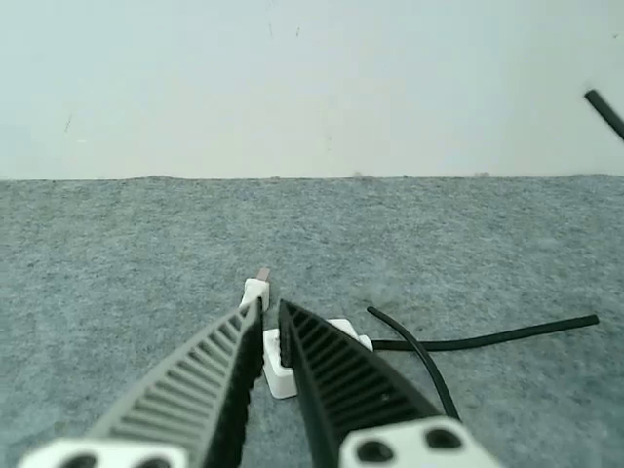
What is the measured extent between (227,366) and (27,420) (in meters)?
0.138

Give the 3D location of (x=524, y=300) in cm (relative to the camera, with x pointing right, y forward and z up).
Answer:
(13.5, 27.2, -4.4)

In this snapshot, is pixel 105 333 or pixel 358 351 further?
pixel 105 333

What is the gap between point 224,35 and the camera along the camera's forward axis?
359 millimetres

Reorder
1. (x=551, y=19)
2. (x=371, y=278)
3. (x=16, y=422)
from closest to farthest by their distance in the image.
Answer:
(x=16, y=422) < (x=371, y=278) < (x=551, y=19)

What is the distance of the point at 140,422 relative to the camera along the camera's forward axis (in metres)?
0.081

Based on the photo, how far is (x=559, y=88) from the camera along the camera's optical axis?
0.417 metres

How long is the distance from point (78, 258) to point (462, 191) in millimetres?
311

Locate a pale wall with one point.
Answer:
[312,89]

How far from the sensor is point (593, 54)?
40.5 centimetres

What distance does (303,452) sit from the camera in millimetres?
184

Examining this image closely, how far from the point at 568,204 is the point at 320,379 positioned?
0.371 m

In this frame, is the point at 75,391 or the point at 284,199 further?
the point at 284,199

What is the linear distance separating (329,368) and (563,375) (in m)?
0.181

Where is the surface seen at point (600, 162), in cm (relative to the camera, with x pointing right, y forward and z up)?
(30.9, 46.2, 7.0)

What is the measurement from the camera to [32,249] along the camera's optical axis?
286mm

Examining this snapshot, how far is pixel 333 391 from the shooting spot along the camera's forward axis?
3.51 inches

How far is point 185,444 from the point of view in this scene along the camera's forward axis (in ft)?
0.248
